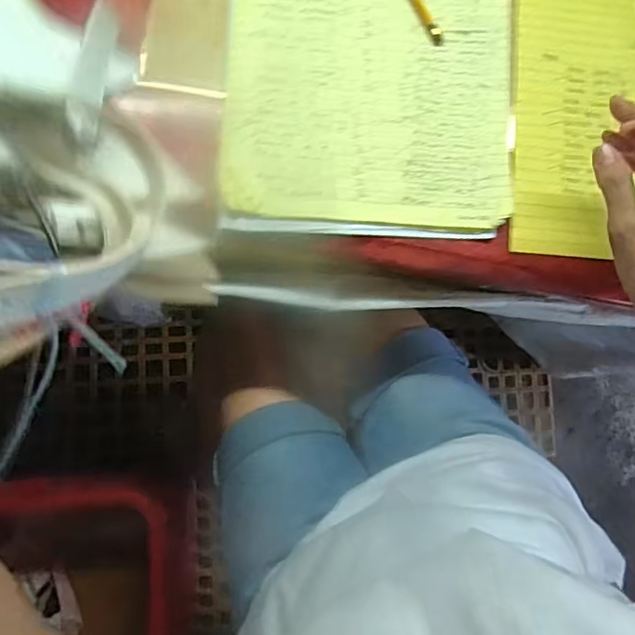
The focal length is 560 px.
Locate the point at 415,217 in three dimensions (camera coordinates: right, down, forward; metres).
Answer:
(0.076, -0.077, 0.427)

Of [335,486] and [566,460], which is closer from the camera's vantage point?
[335,486]

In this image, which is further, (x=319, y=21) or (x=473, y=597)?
(x=319, y=21)

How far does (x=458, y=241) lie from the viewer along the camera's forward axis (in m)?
0.432

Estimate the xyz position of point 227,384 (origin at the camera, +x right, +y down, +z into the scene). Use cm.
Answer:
(-14.6, 10.9, 93.1)

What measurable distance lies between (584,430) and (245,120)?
970 mm

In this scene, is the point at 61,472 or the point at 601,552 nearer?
the point at 601,552

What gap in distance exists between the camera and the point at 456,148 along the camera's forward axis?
433 mm

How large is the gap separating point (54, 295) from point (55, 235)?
0.024 meters

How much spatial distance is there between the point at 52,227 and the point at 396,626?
27.9cm

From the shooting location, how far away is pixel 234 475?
1.827 feet

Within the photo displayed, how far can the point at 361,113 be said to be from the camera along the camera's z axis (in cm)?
43.6

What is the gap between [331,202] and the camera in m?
0.427

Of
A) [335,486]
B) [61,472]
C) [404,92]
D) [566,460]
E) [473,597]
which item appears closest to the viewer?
[473,597]

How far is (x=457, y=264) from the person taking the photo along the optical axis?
0.443m

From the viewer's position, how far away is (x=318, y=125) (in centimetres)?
43.5

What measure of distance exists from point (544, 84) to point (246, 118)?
9.53 inches

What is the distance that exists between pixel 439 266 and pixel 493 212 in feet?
0.196

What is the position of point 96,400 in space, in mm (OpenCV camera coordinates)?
(-408, 153, 1073)

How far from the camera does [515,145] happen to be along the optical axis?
17.31 inches

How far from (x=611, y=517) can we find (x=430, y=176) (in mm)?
928

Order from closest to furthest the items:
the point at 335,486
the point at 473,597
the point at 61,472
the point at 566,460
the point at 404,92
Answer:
the point at 473,597, the point at 404,92, the point at 335,486, the point at 61,472, the point at 566,460

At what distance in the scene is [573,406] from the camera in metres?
1.124
